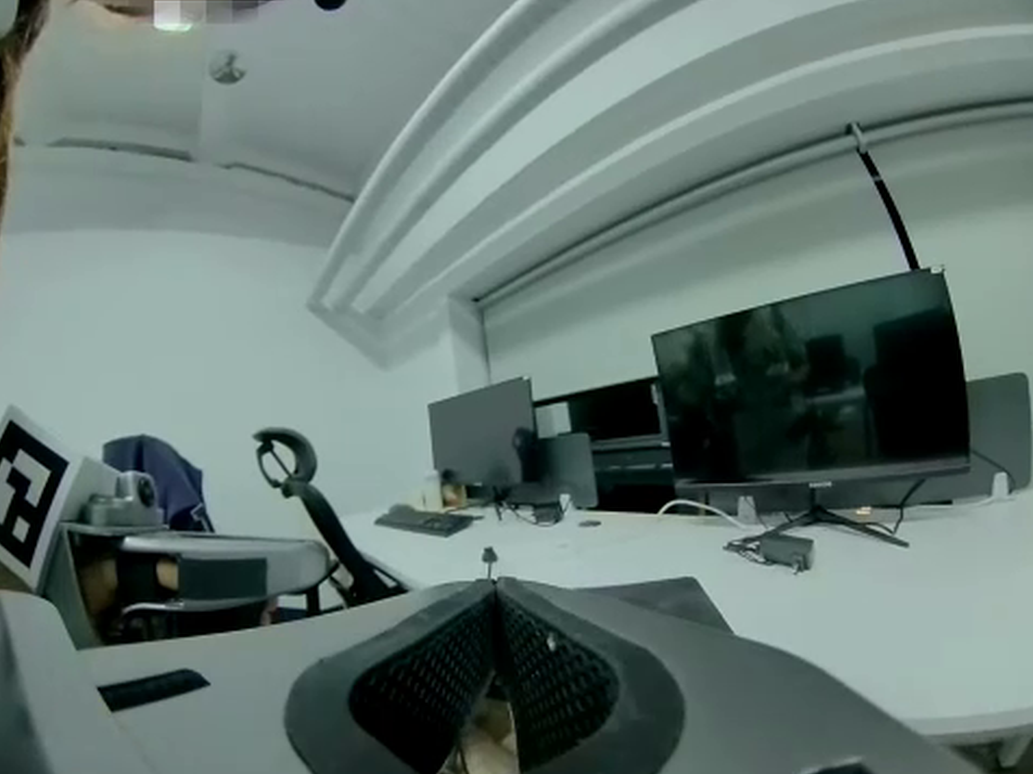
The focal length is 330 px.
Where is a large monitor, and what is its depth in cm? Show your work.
Position in the image: (482, 430)
Opposite edges: (482, 389), (482, 484)
Size in the image = 484 - 389 = 95 px
Actual size ~ 35.3 cm
Depth = focal length * actual size / size in the image = 330 * 35.3 / 95 = 122.6 cm
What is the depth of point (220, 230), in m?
1.520
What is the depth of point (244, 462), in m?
1.510
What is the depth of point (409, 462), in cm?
214.7
